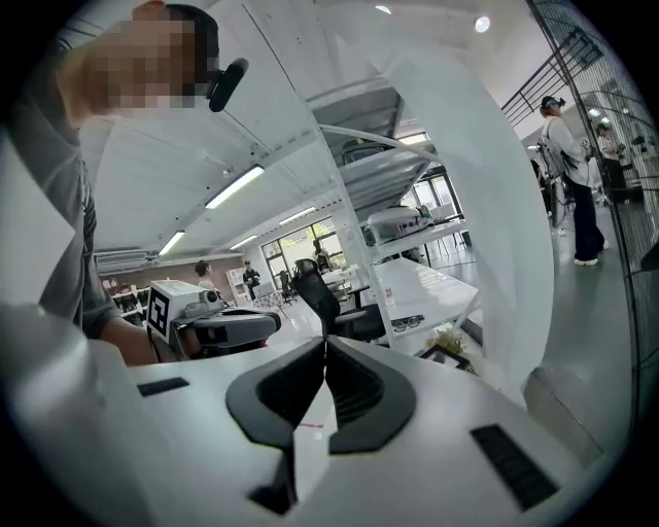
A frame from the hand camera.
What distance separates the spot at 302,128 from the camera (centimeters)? Approx. 182.1 centimeters.
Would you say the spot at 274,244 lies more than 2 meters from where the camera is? Yes.
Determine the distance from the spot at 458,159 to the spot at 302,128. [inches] Approx. 90.1 inches.
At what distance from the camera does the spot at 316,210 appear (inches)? Approx. 170.9 inches.
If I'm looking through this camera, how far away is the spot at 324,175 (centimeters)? Approx. 341.3 centimeters.
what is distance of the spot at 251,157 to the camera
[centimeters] Approx. 203.2 centimeters.
